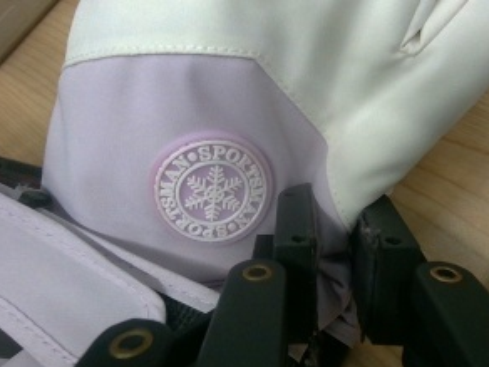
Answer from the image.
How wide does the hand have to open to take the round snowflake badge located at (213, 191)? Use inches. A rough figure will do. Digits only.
1

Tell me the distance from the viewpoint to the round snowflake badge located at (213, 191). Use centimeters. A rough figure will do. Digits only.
8

